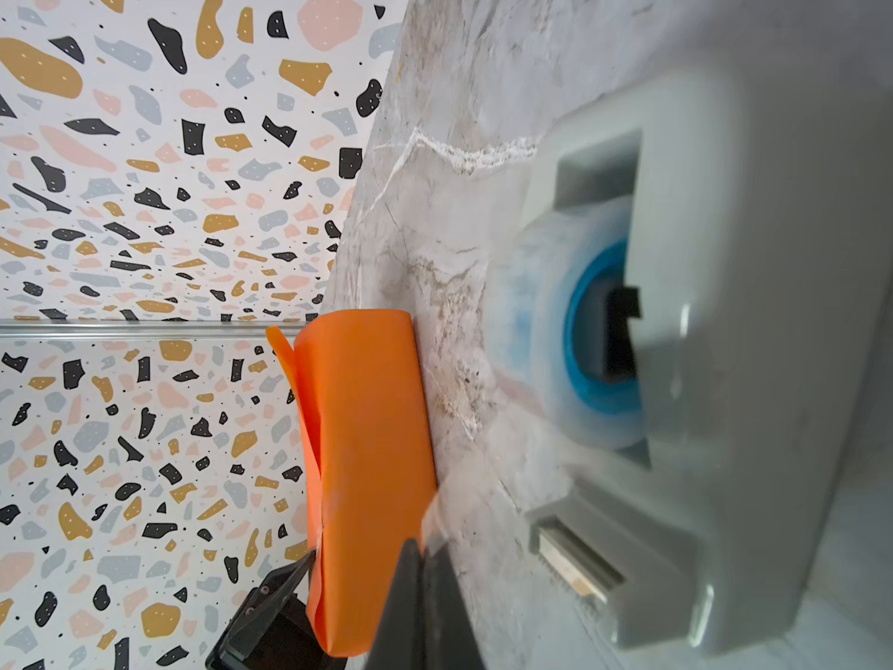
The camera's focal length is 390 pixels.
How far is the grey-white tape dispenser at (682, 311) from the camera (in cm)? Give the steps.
Actual size ≈ 9.4 cm
Edges: (604, 602), (747, 74)
Size in pixels = √((747 - 604)² + (602 - 74)²) = 547 px
Depth = focal length × actual size / size in pixels = 390 × 9.4 / 547 = 6.7 cm
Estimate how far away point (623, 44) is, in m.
0.13
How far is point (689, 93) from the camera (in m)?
0.06
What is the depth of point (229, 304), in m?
0.86
